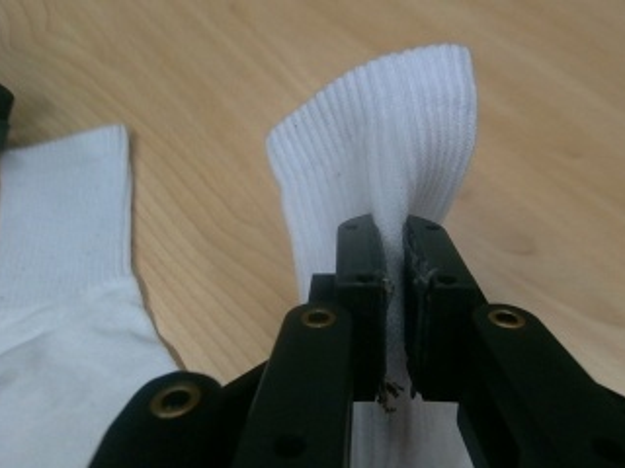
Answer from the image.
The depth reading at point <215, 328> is 204 mm.
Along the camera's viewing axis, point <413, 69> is 102 mm out.
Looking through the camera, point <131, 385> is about 191 mm away.
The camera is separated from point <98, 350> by 199 mm.
